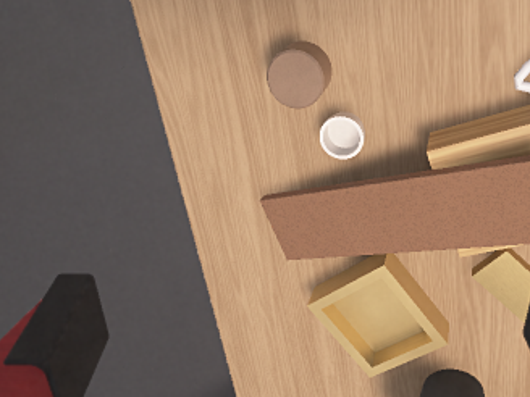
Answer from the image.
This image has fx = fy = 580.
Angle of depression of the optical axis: 57 degrees
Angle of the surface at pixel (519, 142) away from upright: 90 degrees
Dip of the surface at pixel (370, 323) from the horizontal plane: 0 degrees
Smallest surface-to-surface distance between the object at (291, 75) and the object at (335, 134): 1.6 centimetres
